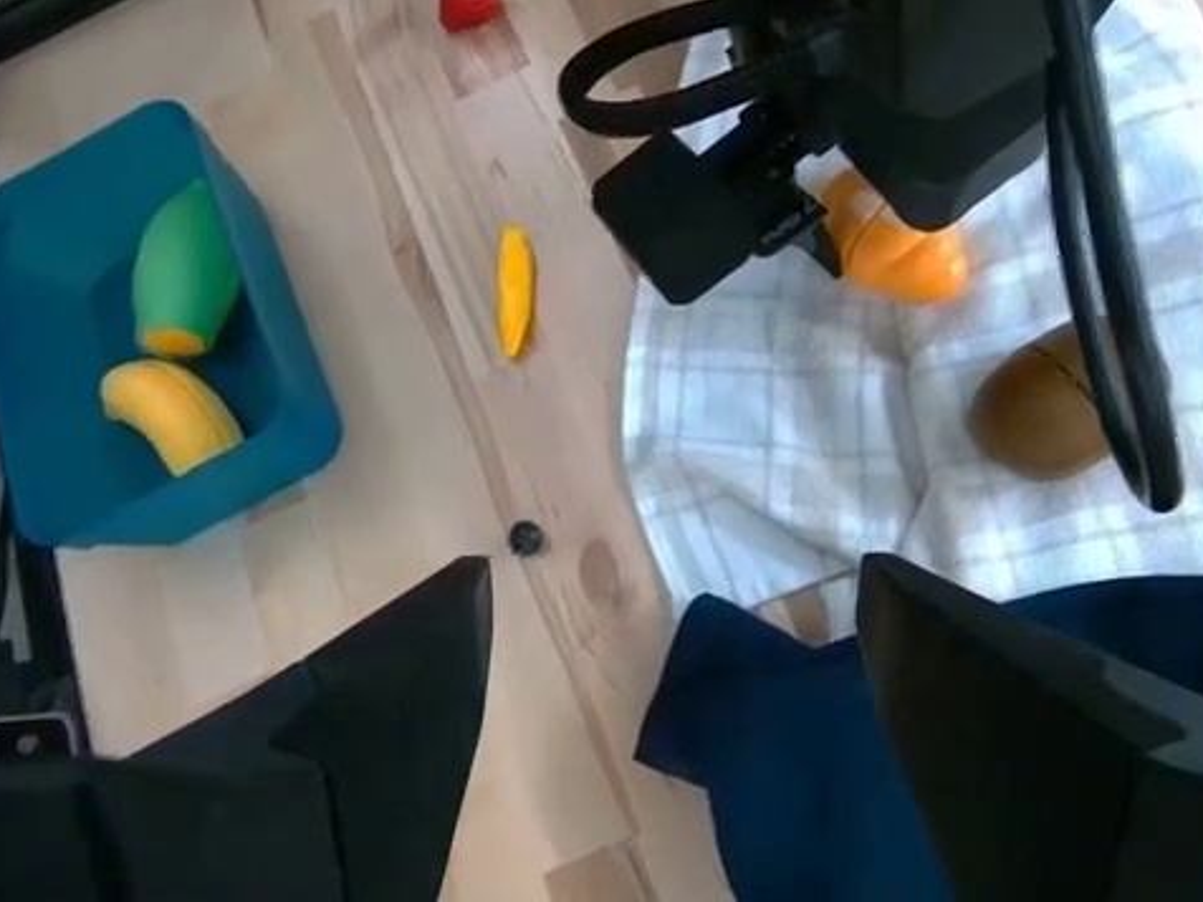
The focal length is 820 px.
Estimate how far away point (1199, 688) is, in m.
0.258
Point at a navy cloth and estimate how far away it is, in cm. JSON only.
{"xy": [761, 728], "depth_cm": 27.9}
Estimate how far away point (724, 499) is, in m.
0.344
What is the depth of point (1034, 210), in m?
0.335
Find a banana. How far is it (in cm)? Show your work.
Location: (163, 400)
Edge pixels: (147, 437), (199, 379)
Span in the image = √((199 - 147)² + (437 - 379)²) = 78 px
Physical span ≈ 3.5 cm
Depth = focal length · physical span / span in the image = 820 · 3.5 / 78 = 36.8 cm
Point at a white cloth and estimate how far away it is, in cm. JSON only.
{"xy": [807, 463], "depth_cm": 33.8}
